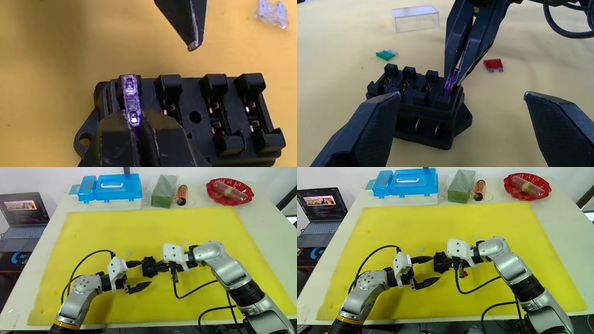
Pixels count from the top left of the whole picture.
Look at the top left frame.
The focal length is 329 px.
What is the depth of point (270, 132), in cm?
12.4
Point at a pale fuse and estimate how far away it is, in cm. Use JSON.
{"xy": [272, 13], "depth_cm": 19.3}
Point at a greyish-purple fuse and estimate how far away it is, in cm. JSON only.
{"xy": [129, 92], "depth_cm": 10.7}
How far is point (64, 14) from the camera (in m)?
0.165
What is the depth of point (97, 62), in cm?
15.6
